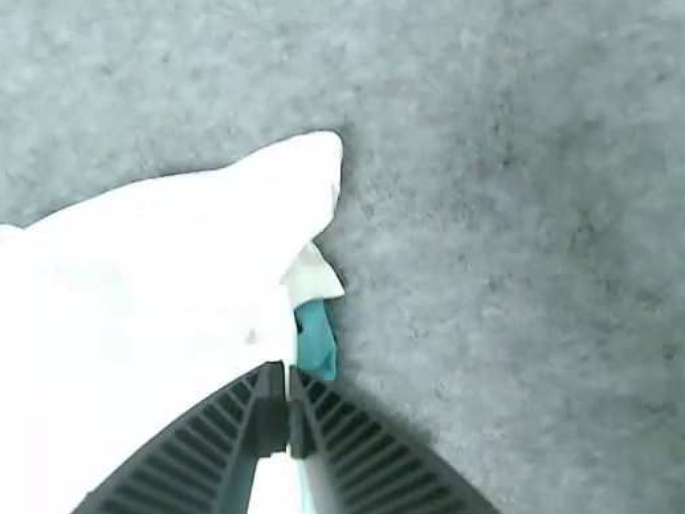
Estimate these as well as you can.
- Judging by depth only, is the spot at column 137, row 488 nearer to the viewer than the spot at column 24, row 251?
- Yes.
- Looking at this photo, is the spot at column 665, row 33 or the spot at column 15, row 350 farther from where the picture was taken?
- The spot at column 665, row 33.
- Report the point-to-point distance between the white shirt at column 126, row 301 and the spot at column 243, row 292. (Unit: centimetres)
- 5.4 centimetres.
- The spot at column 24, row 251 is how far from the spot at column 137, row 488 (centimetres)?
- 22.8 centimetres.
